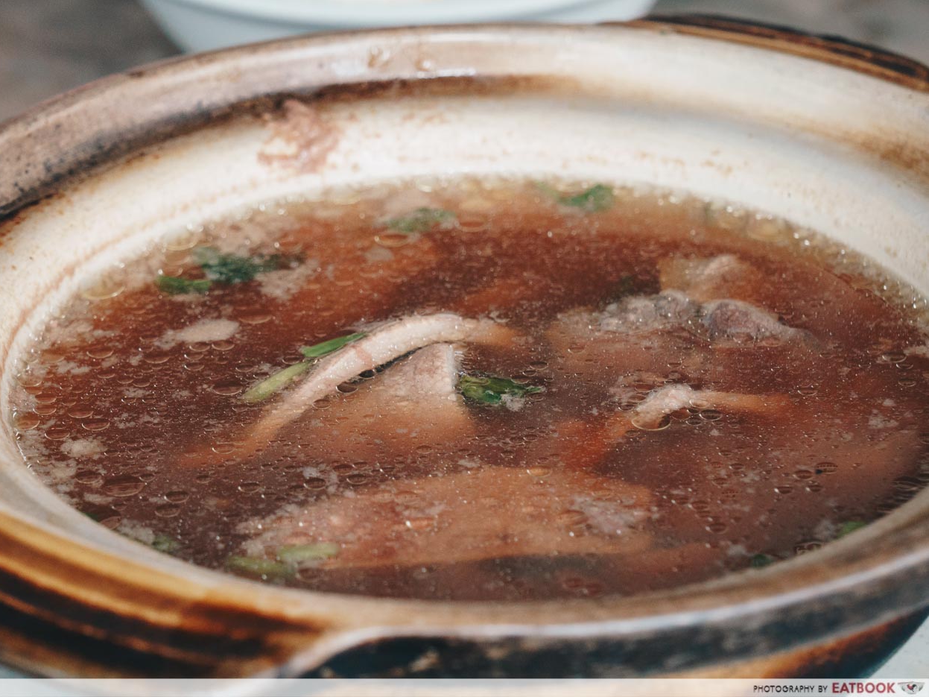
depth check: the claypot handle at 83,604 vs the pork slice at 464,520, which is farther pork slice
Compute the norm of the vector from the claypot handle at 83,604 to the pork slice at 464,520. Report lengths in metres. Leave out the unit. 0.066
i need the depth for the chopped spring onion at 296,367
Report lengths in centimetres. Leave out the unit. 29.2
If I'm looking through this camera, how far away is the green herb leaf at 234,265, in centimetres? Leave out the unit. 32.6
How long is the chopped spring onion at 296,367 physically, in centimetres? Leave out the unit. 2.4
